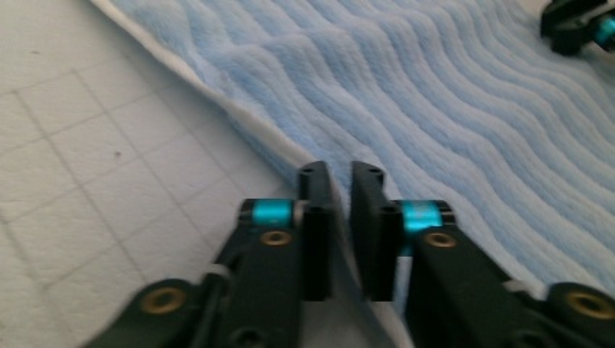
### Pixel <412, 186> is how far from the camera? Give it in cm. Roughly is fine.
Pixel <412, 186> lies at roughly 11 centimeters from the camera.

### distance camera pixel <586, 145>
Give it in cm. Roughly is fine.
Seen from the camera, pixel <586, 145> lies at a depth of 16 centimeters.

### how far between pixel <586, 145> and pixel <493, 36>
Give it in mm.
As the crow flies, pixel <586, 145> to pixel <493, 36> is 87 millimeters.

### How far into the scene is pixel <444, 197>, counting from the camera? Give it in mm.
The camera is separated from pixel <444, 197> by 113 millimeters.

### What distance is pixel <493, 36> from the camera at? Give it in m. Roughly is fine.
From where the picture was taken, pixel <493, 36> is about 0.20 meters away.

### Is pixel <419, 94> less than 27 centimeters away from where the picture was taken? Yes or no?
Yes

